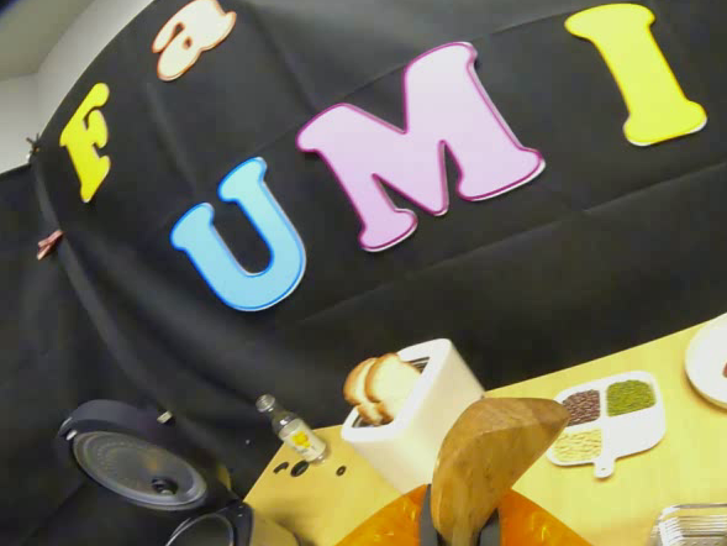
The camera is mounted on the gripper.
From where this photo was taken, how far away is the wooden spoon seen at (493, 451)?
a. 4cm b. 14cm c. 6cm d. 9cm
d
Which is the far one, the white toaster seen at (414, 418) or the small bottle seen at (290, 431)?
a. the white toaster b. the small bottle
b
For point (296, 339) and point (430, 388), which is farther from the camera?
a. point (430, 388) b. point (296, 339)
b
What's the camera depth reading for the divided dish seen at (607, 418)?
a. 40cm b. 121cm c. 69cm d. 23cm
a
What's farther from the viewpoint: point (607, 445) or point (328, 437)?
a. point (328, 437) b. point (607, 445)
a
what is distance of point (299, 109) to the camera
a. 98cm b. 67cm
b
Please compute the straight-line distance between point (430, 388) and the divided dish seen at (607, 418).
a. 74cm b. 14cm c. 24cm d. 42cm
c
How far off is point (188, 315) from whoever took this picture?
a. 89cm b. 59cm
a
